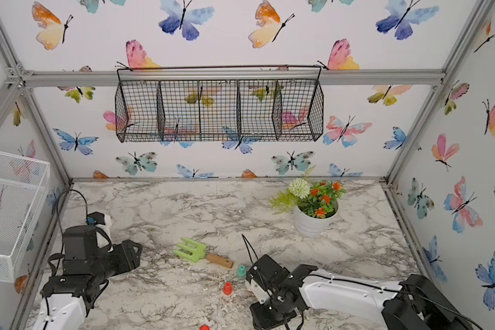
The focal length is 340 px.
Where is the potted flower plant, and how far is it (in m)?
(313, 204), 0.993 m
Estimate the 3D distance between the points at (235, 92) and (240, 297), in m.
0.571
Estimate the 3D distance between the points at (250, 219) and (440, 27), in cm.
71.3
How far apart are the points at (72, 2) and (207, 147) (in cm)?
55.6
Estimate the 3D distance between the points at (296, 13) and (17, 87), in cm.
76.2
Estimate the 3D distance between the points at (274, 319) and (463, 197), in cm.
61.9
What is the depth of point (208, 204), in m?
1.162
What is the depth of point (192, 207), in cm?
115.9
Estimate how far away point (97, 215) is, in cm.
76.1
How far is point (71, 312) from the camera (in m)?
0.540
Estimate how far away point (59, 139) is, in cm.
113.4
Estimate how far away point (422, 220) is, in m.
1.110
